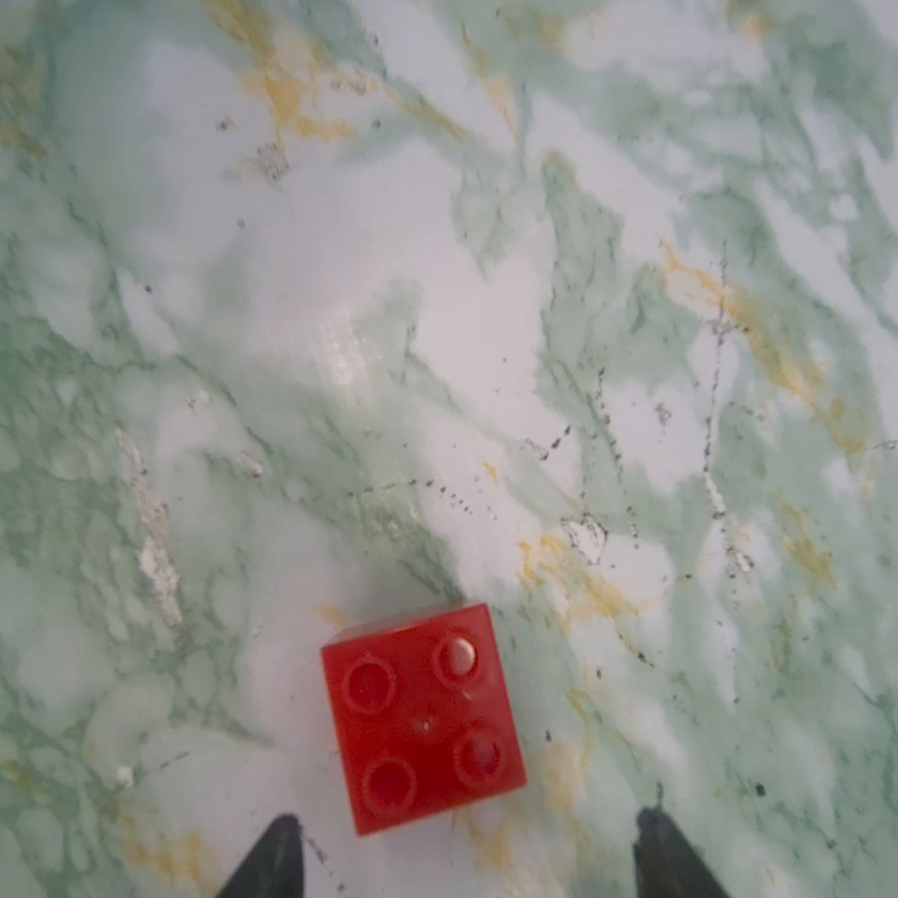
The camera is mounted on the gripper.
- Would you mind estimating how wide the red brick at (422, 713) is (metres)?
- Around 0.032 metres across.
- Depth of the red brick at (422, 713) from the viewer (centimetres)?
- 11.8 centimetres from the camera.
